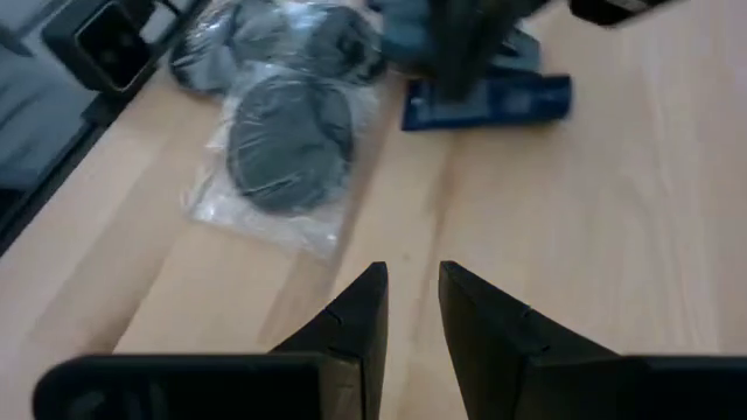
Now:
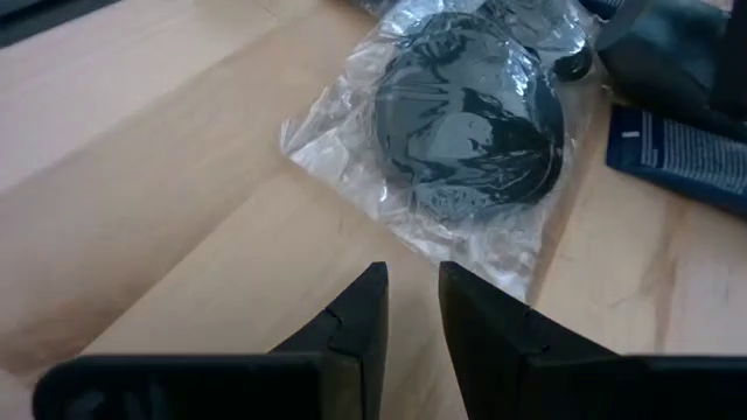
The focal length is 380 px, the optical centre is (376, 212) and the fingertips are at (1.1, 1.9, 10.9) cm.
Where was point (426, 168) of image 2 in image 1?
[267, 188]
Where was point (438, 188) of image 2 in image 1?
[277, 197]
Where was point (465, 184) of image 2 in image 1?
[293, 188]
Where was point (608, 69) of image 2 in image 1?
[396, 62]
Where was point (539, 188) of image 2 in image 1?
[344, 167]
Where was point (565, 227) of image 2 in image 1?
[369, 186]
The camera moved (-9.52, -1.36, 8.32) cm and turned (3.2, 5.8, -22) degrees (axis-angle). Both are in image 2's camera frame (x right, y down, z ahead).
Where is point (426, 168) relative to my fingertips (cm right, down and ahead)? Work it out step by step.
In image 1: (267, 188)
Lens distortion: small
Without the rotation = (267, 188) rotated by (-3.2, -5.8, 22) degrees = (239, 161)
Parallax in x = 239 - 426 = -187 px
Pixels from centre = 239 - 376 = -137 px
Depth = (focal length * move right - pixels from centre * move ahead) / parallax = (380 * (-9.52) - (-137) * 8.32) / (-187) = (-3617.6 - (-1139.84)) / (-187) = -2477.76 / (-187) = 13.3 cm
Right of the camera = (x - centre x) * depth / focal length = (426 - 376) * 13.3 / 380 = 1.8 cm
Down from the camera = (y - centre y) * depth / focal length = (168 - 212) * 13.3 / 380 = -1.5 cm
From the fingertips = (right, down, depth) - fingertips = (1.8, -1.5, 13.3) - (1.1, 1.9, 10.9) = (0.7, -3.4, 2.4) cm
Would the fingertips close on that exact spot? no
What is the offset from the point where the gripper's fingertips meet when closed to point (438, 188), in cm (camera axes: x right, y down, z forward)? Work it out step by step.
In image 1: (277, 197)
Lens distortion: small
Without the rotation = (277, 197) rotated by (-3.2, -5.8, 22) degrees = (245, 173)
Parallax in x = 245 - 438 = -193 px
Pixels from centre = 245 - 376 = -131 px
Depth = (focal length * move right - pixels from centre * move ahead) / parallax = (380 * (-9.52) - (-131) * 8.32) / (-193) = (-3617.6 - (-1089.92)) / (-193) = -2527.68 / (-193) = 13.1 cm
Right of the camera = (x - centre x) * depth / focal length = (438 - 376) * 13.1 / 380 = 2.1 cm
Down from the camera = (y - centre y) * depth / focal length = (188 - 212) * 13.1 / 380 = -0.8 cm
From the fingertips = (right, down, depth) - fingertips = (2.1, -0.8, 13.1) - (1.1, 1.9, 10.9) = (1.0, -2.7, 2.2) cm
Would the fingertips close on that exact spot? no
